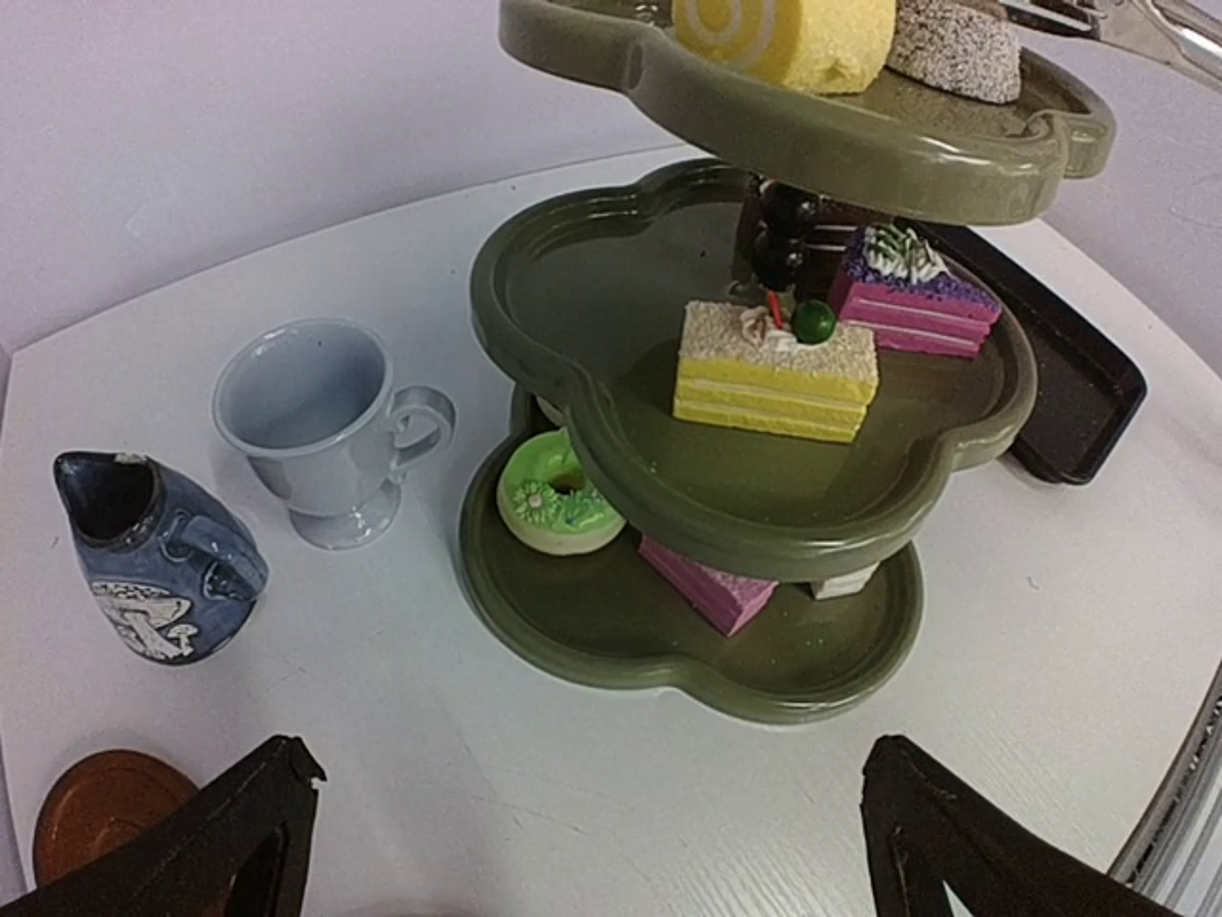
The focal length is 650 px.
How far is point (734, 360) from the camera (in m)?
0.197
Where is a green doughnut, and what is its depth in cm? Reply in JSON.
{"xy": [554, 511], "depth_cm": 30.8}
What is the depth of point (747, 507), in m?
0.198
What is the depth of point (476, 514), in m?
0.329
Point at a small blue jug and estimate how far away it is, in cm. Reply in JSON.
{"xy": [176, 572], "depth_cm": 24.6}
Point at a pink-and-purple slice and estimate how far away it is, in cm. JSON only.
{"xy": [944, 316], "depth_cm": 23.7}
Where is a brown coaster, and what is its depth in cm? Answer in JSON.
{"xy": [111, 793], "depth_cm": 21.8}
